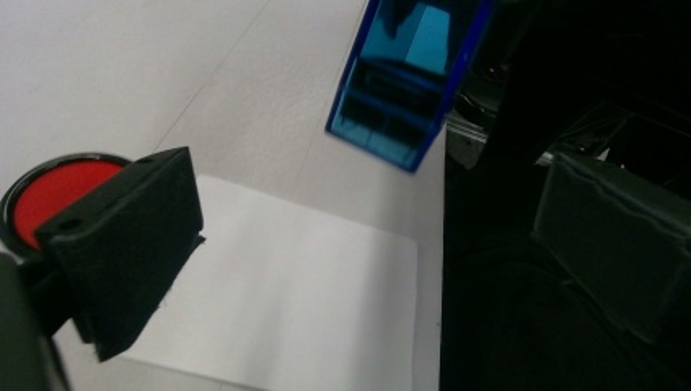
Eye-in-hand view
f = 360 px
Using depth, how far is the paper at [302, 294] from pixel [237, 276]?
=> 3.7 cm
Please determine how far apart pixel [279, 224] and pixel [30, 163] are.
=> 14.3 cm
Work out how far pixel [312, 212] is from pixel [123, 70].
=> 17.5 cm
